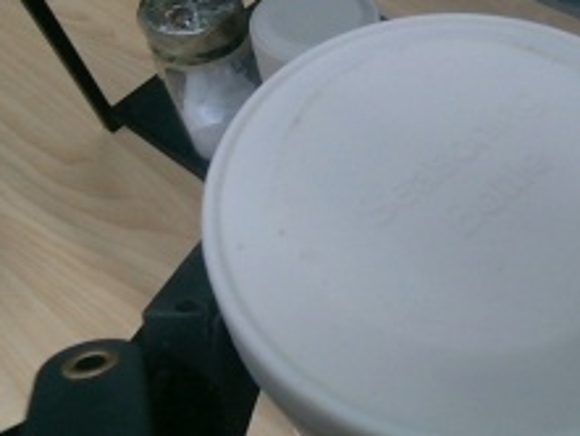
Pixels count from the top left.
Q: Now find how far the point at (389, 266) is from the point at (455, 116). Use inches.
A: 1.0 inches
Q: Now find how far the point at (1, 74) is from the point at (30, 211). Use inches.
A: 5.9 inches
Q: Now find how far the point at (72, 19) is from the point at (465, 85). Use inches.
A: 20.3 inches
